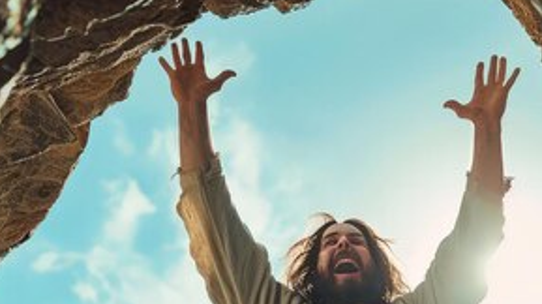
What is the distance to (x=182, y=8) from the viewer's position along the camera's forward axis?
4.41 metres

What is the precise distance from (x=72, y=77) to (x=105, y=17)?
0.72m

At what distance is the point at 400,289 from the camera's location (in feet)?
14.8

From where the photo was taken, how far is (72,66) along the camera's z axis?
451 centimetres

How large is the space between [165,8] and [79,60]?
0.52m

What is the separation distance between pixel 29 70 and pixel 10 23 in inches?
66.7

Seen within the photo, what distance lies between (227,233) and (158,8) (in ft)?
3.77

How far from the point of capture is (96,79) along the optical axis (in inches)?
203

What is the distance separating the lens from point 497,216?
12.6 ft

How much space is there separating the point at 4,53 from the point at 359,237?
2097mm

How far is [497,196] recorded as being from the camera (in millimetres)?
3897

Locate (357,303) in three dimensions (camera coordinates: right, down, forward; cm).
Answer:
(40, 70, 400)

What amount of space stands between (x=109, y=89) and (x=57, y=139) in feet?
1.50

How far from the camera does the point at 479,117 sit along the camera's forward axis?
421cm

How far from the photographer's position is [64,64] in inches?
174

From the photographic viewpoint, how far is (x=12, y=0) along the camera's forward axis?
2.64m

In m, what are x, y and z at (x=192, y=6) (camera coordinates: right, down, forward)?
(-0.38, -0.71, 4.42)

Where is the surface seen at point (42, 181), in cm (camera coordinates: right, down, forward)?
(-138, 18, 545)
